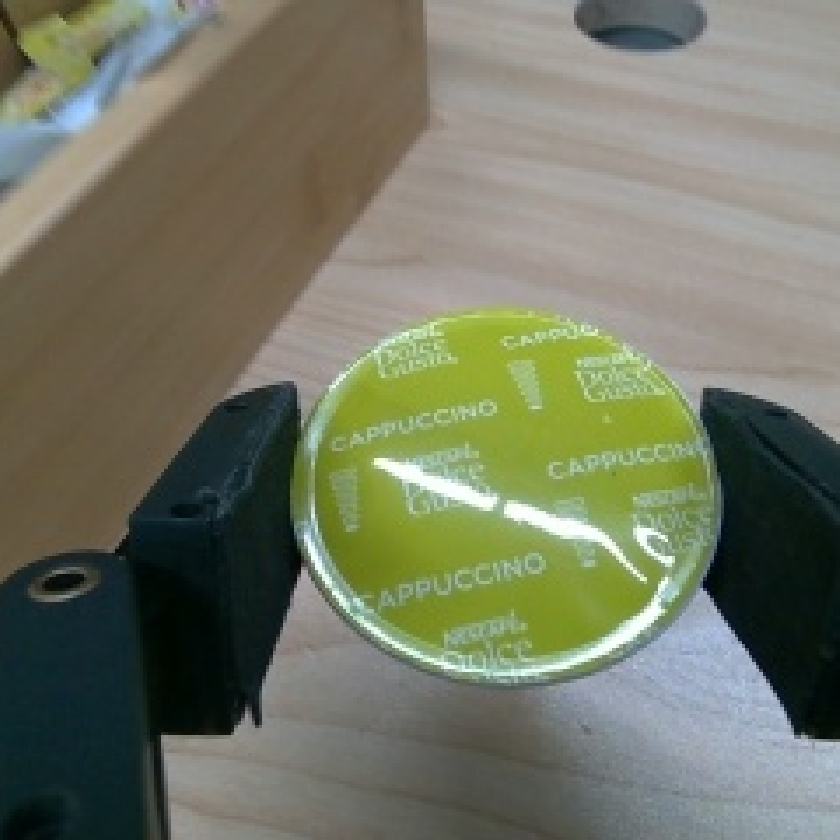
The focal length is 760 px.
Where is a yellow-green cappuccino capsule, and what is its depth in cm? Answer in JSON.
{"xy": [505, 488], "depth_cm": 8.2}
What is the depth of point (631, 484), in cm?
8.2
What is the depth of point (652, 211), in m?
0.230
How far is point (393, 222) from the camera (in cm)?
23.2
